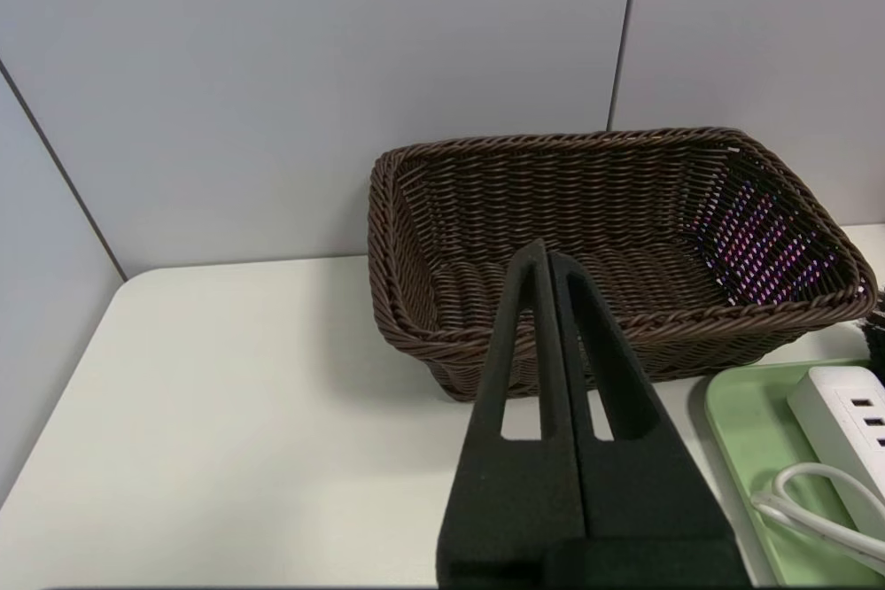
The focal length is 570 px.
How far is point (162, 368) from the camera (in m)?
0.406
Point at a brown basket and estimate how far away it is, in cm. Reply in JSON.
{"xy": [623, 226], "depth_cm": 48.2}
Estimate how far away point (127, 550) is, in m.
0.313
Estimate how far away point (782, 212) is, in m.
0.405
